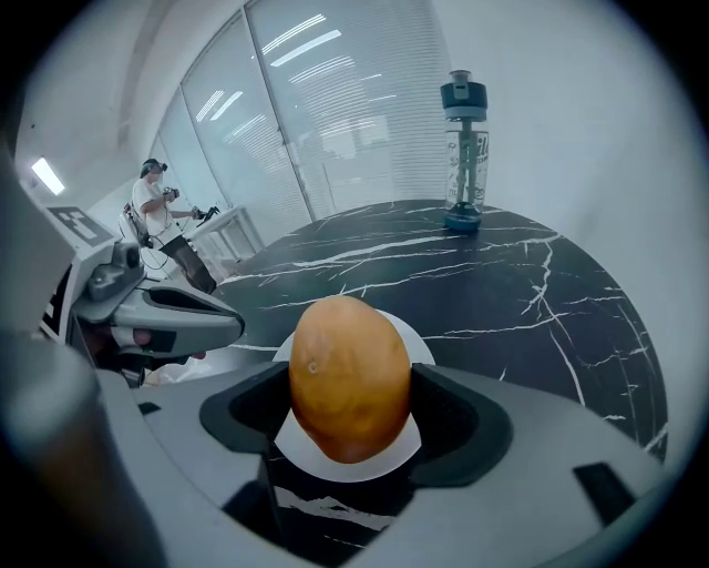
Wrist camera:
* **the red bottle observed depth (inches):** Not in frame
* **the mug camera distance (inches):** Not in this picture
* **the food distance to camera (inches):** 2.4
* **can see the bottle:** Y
